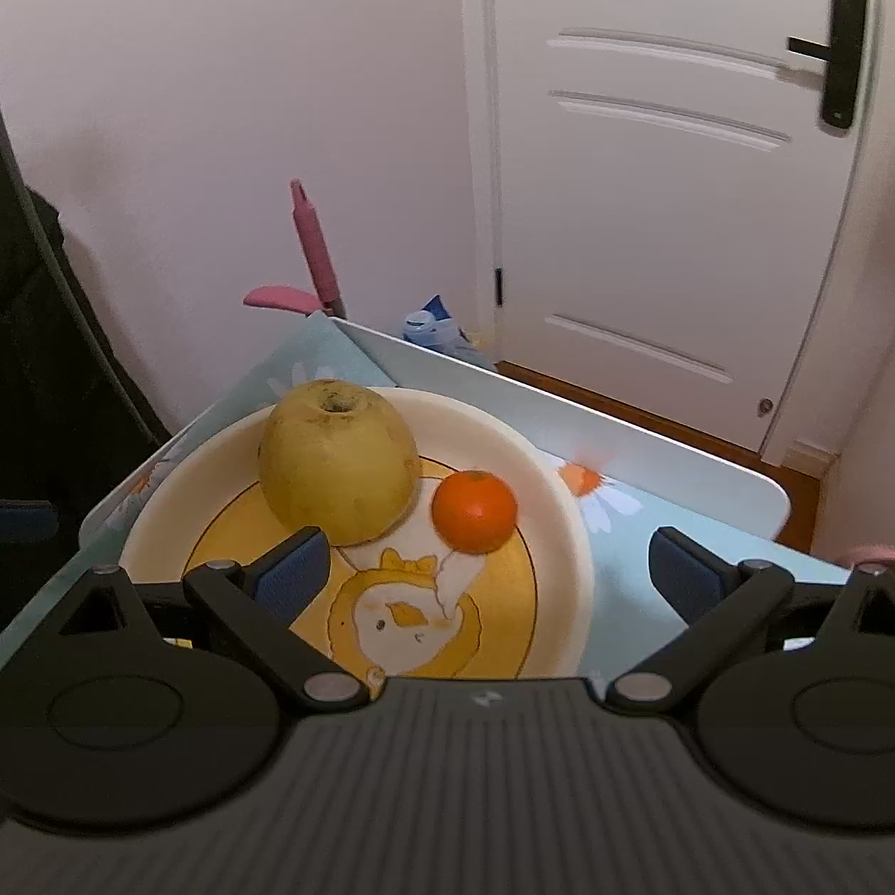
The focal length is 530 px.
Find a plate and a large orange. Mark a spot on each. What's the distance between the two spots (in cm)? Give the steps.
Plate: at (405, 604), depth ≈ 21.2 cm
Large orange: at (472, 508), depth ≈ 21.3 cm
Offset in the image plane ≈ 5.0 cm
Depth offset = 21.3 − 21.2 = 0.1 cm
Distance = √(offset in the image plane² + depth offset²) = √(5.0² + 0.1²) = 5.0 cm
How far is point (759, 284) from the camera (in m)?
0.97
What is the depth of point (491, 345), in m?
1.49
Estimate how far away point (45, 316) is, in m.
0.37
